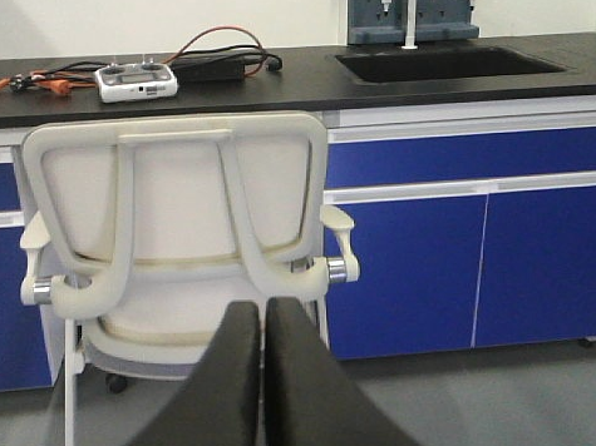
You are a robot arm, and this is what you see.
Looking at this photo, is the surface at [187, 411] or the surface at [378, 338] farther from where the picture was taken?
the surface at [378, 338]
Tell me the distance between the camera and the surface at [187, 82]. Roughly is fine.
1.4 m
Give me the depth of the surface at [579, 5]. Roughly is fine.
2.0 m
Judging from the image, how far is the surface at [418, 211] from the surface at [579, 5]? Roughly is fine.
1.1 m
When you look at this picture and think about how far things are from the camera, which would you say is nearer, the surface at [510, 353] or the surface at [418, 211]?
the surface at [418, 211]
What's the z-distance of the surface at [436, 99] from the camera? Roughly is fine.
1.3 m
